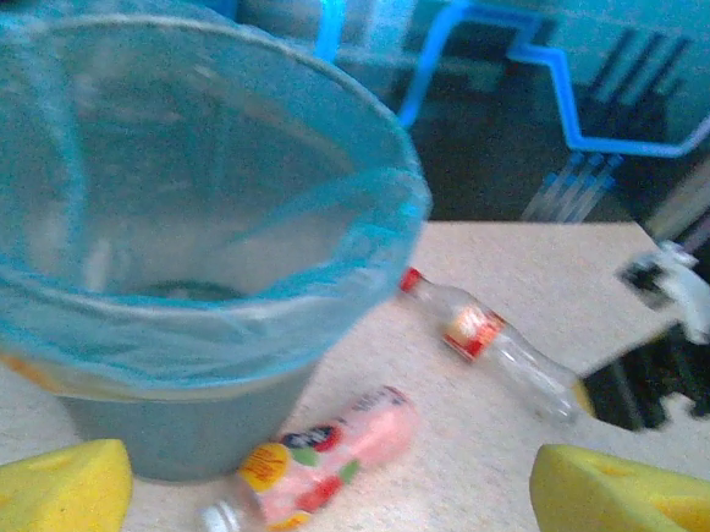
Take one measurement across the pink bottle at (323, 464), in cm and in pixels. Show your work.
Real size ~ 20.4 cm
Opposite edges: (204, 523), (416, 418)
Size in pixels = sqrt((416 - 204)**2 + (523 - 418)**2) = 237 px
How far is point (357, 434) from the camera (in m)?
0.412
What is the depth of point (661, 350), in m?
0.353
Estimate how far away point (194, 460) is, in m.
0.362
